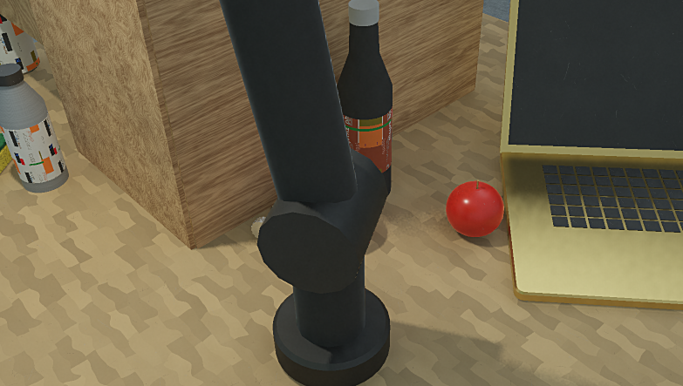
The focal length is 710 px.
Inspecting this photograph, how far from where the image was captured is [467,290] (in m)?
0.709

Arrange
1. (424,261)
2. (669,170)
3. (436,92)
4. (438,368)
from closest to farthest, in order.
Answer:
(438,368)
(424,261)
(669,170)
(436,92)

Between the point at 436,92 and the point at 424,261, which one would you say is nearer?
the point at 424,261

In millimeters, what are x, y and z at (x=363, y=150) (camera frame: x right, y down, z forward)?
(24, -46, 773)

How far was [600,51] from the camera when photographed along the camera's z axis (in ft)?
2.735

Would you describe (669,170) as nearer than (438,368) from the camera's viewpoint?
No

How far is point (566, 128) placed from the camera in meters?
0.858

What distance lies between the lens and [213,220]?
30.17 inches

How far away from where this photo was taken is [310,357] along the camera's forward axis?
60.5 centimetres

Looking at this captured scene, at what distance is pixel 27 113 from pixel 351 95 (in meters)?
0.367

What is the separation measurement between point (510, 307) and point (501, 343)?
48 mm

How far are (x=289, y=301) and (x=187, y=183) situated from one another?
16.4 cm

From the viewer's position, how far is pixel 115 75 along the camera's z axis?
2.305 feet

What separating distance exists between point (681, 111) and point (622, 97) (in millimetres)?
70

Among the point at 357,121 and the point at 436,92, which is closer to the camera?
the point at 357,121

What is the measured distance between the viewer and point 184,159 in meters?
0.700

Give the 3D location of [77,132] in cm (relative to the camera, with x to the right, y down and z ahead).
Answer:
(-33.1, -7.6, 88.7)

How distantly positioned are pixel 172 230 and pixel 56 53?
0.804 ft

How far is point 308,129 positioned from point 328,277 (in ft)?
0.401

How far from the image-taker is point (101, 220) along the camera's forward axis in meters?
0.812

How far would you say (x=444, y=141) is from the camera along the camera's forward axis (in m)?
0.915

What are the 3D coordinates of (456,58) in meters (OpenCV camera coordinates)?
(0.153, -0.179, 0.949)

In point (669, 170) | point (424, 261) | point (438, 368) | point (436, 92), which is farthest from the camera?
point (436, 92)
